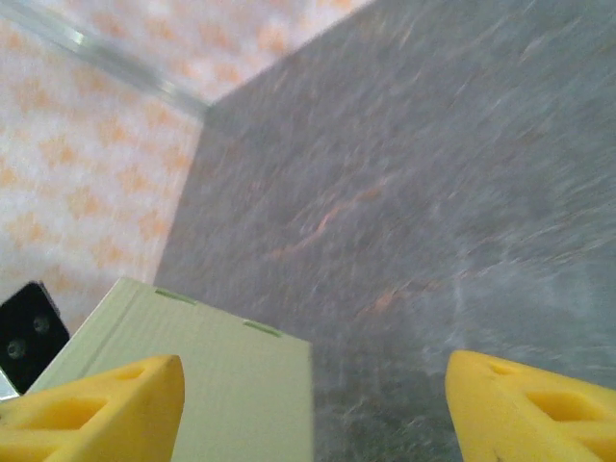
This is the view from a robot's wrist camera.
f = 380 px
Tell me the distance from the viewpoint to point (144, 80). Estimated at 27.9 inches.
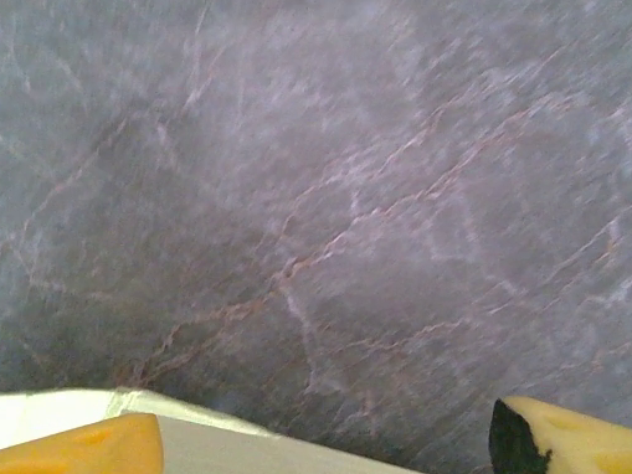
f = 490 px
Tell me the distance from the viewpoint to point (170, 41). Estimated at 5.3 inches.
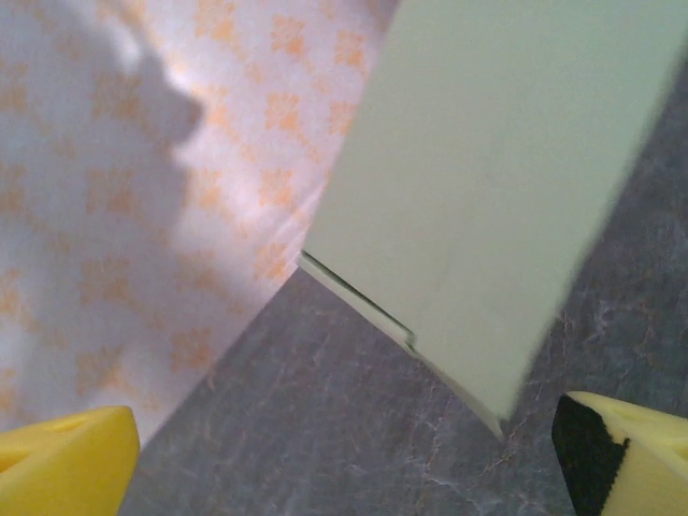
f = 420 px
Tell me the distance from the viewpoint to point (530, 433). Estimated at 9.8 inches.
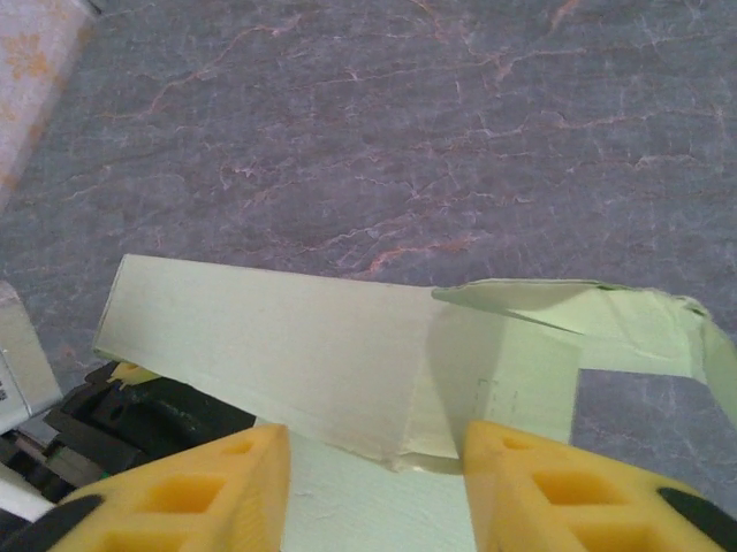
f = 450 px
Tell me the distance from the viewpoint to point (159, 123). Estimated at 19.0 inches.
